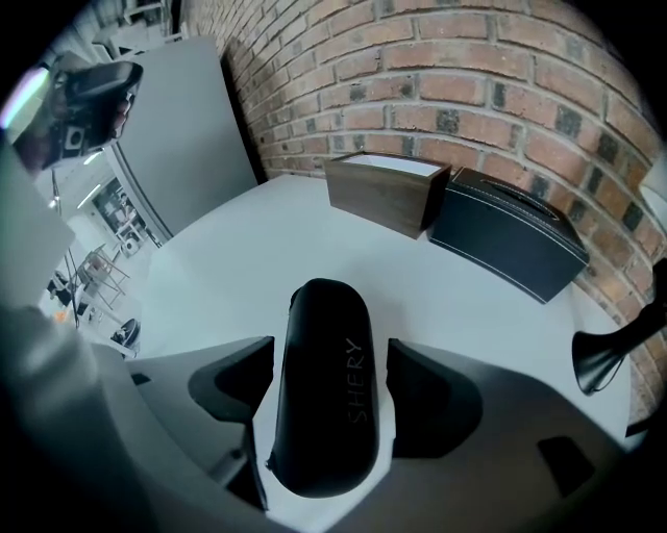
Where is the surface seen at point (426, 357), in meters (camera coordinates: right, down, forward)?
(0.051, 0.051, 0.069)

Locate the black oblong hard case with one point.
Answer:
(322, 395)

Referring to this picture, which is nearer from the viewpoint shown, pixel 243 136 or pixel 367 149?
pixel 367 149

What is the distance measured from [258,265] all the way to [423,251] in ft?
0.830

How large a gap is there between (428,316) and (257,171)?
3.402 feet

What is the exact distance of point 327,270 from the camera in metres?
0.212

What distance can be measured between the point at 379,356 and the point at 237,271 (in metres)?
0.242

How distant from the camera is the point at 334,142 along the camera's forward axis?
0.365 metres

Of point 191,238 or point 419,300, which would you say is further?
point 191,238

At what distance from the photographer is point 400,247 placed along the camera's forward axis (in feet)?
0.722

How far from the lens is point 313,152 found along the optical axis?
1.449 ft

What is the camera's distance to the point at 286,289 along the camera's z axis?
0.655ft

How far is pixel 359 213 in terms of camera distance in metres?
0.286

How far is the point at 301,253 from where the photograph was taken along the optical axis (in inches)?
9.61

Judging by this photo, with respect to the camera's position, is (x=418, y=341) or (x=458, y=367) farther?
(x=418, y=341)

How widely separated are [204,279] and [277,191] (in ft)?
1.198

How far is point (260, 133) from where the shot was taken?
564mm

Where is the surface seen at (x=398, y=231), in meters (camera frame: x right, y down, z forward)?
(0.108, -0.051, 0.241)
